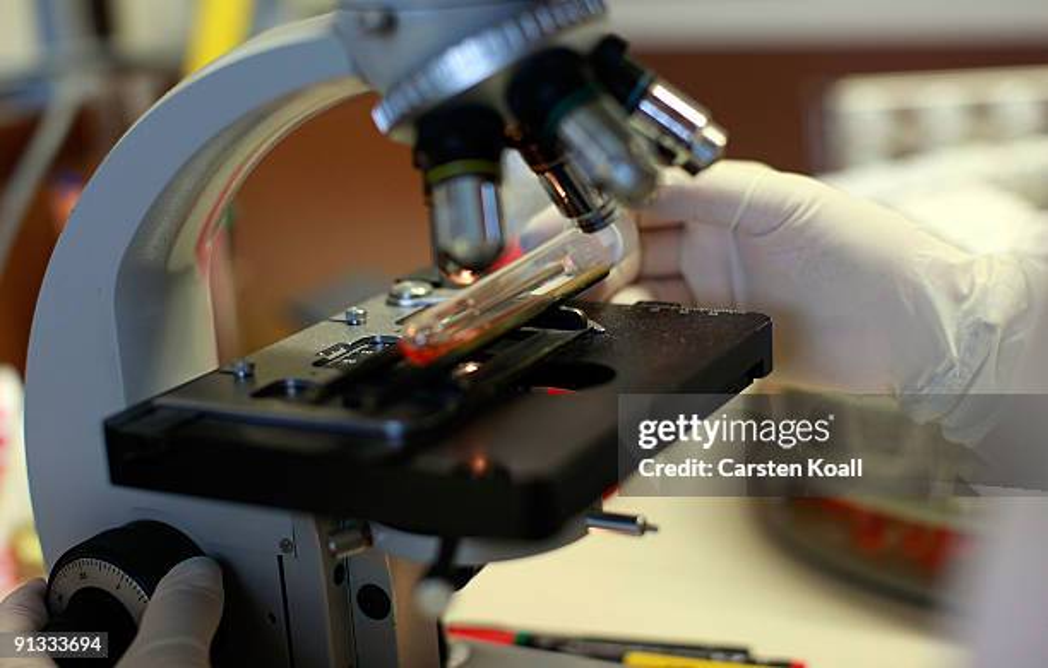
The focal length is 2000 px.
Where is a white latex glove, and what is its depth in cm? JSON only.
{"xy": [836, 285], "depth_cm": 70.2}
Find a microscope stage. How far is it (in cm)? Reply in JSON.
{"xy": [435, 417], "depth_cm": 53.1}
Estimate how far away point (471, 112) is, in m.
0.520
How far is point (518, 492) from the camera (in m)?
0.497
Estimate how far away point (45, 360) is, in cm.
60.1
